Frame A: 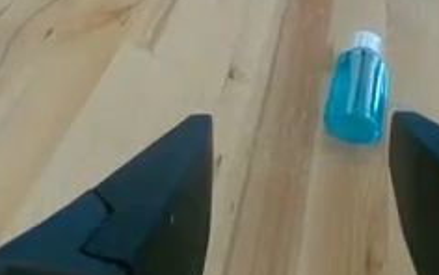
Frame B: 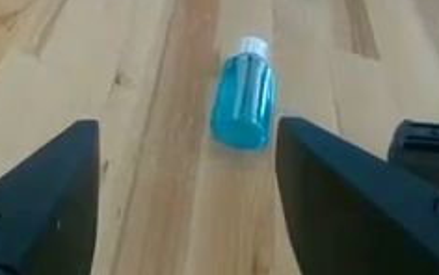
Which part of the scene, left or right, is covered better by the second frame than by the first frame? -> right
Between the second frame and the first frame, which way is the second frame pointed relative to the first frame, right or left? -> right
